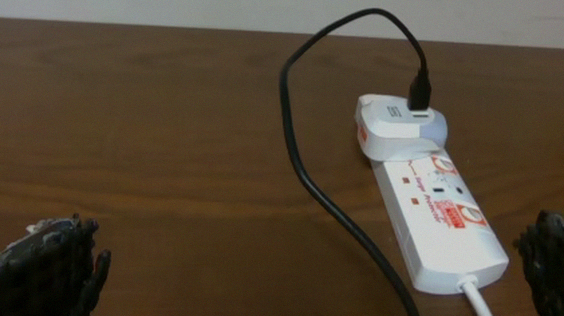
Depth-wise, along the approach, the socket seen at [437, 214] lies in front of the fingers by 168 mm.
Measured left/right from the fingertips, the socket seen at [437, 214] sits 94 mm right.
